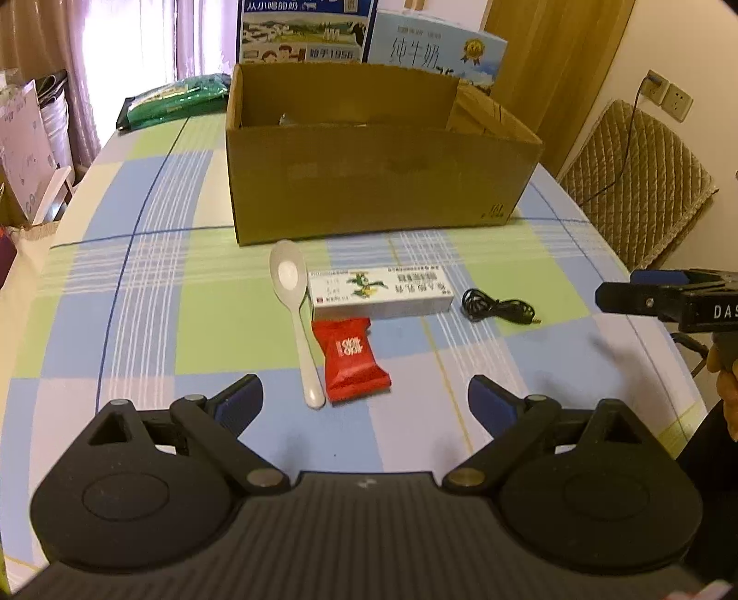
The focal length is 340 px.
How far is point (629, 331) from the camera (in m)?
0.35
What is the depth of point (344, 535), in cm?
4.5
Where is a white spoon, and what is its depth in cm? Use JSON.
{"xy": [288, 269], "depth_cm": 31.1}
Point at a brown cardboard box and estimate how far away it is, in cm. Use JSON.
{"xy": [383, 147], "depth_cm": 28.2}
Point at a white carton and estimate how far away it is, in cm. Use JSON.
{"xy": [383, 292], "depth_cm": 28.9}
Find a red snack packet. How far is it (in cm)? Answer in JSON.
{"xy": [354, 374], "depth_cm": 24.2}
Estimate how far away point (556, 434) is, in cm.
7.9
